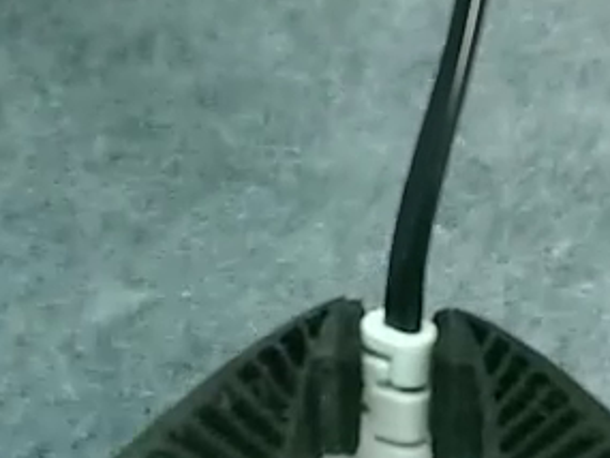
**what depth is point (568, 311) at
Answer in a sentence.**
That's 0.224 m.

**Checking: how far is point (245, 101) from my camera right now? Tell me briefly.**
About 0.248 m from the camera.

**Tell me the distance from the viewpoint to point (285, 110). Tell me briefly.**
Depth: 0.244 m.

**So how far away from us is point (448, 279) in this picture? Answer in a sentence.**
That's 0.233 m.

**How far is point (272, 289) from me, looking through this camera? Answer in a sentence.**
It's 0.249 m away.

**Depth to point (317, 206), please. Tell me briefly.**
Roughly 0.243 m.

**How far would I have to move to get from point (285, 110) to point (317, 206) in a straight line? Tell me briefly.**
Around 0.026 m, point to point.

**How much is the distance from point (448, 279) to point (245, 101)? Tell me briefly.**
Best guess: 0.068 m.

